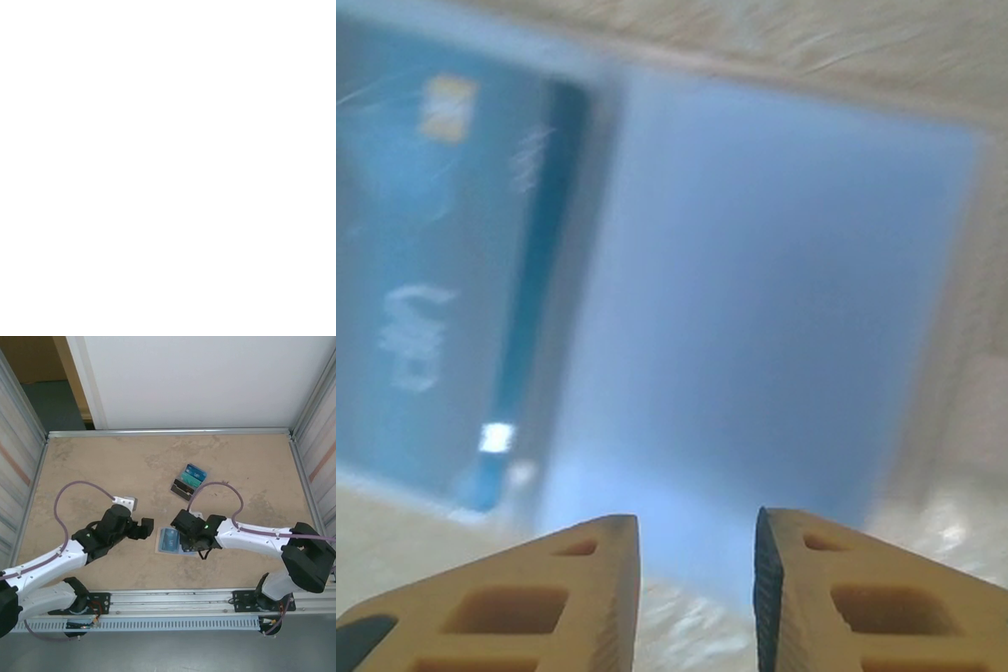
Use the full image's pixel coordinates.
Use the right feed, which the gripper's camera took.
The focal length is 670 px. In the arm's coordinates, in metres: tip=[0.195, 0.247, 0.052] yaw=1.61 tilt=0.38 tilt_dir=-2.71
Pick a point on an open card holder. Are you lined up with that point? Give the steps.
Open card holder: pixel (787, 309)
Where the gripper would land: (733, 450)
Gap right in the picture ≈ 0.010 m
Gap up in the picture ≈ 0.029 m
Picture right, in the arm's axes = (cos(yaw), sin(yaw)) = (cos(1.61), sin(1.61)) = (-0.039, 0.999)
Picture up, in the arm's axes = (-sin(yaw), cos(yaw)) = (-0.999, -0.039)
Move = gap right × picture right + gap up × picture up = 0.010 × (-0.039, 0.999) + 0.029 × (-0.999, -0.039) = (-0.029, 0.009) m
Goal = tip + move = (0.195, 0.247) + (-0.029, 0.009) = (0.166, 0.256) m
Distance to move = √((-0.029)² + 0.009²) = 0.030 m
Lined up (within 0.02 m)? 0.030 ≥ 0.02, so no
